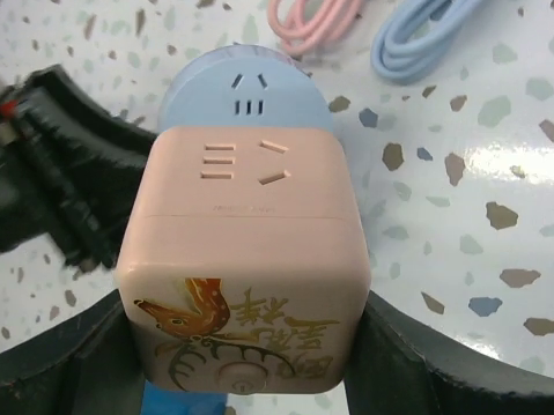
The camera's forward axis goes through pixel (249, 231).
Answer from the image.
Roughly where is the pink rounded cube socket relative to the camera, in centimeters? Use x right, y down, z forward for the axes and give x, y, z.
(-0.1, 1.0, 9.7)
